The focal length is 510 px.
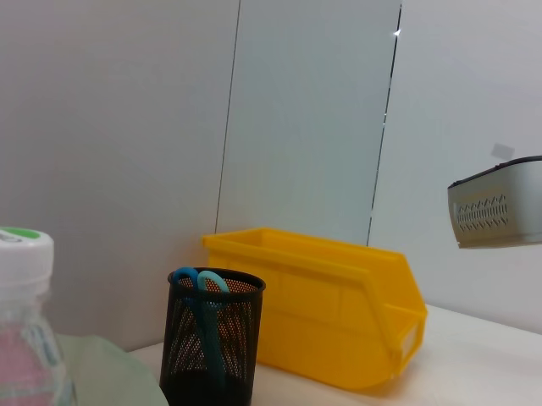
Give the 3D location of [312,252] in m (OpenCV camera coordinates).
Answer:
(0.058, 0.058, 0.622)

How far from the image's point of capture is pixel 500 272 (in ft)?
2.662

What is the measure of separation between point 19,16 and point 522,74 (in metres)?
0.702

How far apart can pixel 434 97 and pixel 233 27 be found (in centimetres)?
42.6

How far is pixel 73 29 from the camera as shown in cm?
43.0

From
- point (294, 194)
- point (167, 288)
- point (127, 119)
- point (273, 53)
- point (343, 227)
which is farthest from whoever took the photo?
point (343, 227)

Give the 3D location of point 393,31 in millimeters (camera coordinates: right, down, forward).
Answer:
(220, -299, 893)

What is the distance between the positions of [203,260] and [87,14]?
11.32 inches

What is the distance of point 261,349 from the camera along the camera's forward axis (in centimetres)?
52.4

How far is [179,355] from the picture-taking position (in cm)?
41.2

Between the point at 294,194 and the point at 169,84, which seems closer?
the point at 169,84

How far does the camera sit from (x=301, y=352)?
1.654 ft

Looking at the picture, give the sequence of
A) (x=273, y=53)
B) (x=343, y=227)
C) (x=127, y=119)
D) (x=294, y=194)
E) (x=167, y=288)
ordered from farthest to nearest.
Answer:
(x=343, y=227), (x=294, y=194), (x=273, y=53), (x=167, y=288), (x=127, y=119)

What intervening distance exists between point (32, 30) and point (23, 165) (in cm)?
10.5

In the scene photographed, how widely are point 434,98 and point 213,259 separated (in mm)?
523

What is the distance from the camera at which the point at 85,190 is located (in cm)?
46.2

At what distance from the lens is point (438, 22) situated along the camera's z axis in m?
0.862

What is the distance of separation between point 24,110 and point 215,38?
232mm

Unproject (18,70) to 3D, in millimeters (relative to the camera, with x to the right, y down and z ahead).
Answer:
(-189, -104, 400)

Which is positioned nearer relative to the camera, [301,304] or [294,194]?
[301,304]

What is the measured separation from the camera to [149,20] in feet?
1.608

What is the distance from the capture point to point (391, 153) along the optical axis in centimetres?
90.9

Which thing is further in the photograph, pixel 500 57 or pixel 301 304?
pixel 500 57
